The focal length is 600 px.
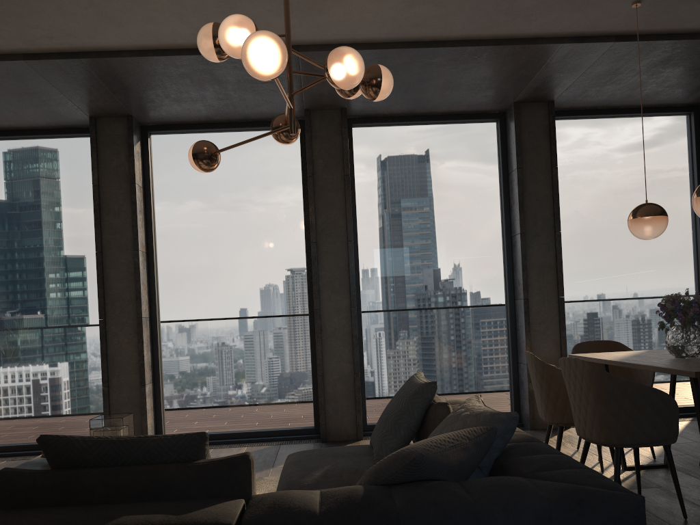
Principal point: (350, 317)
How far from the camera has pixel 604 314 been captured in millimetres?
5853

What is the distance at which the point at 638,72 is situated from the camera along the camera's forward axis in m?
4.96

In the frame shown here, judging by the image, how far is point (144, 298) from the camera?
5467mm

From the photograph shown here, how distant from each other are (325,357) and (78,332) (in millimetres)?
2337

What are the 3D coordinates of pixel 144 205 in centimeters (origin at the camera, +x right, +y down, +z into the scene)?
(-191, -105, 562)

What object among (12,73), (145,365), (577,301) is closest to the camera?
(12,73)

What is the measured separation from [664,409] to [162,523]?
2.46 metres

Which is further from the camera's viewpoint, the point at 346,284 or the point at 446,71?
the point at 346,284

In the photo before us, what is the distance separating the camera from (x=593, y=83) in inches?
203

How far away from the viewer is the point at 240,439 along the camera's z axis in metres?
5.62

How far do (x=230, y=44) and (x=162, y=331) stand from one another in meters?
3.46

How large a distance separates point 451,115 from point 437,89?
2.23 ft

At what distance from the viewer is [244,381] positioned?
5.70 m

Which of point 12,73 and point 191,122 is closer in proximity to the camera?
point 12,73

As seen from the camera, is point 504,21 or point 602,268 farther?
point 602,268

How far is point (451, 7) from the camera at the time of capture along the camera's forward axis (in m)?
3.86

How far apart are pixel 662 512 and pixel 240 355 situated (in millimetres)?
3745

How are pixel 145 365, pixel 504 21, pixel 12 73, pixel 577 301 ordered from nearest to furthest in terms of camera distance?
1. pixel 504 21
2. pixel 12 73
3. pixel 145 365
4. pixel 577 301

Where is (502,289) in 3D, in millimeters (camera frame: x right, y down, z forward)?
(1471, -273, 5811)

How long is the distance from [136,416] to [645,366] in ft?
13.6

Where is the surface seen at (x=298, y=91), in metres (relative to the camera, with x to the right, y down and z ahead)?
(-0.26, -1.14, 3.05)

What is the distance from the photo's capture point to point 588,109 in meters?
5.81

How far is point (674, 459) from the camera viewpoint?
423 cm
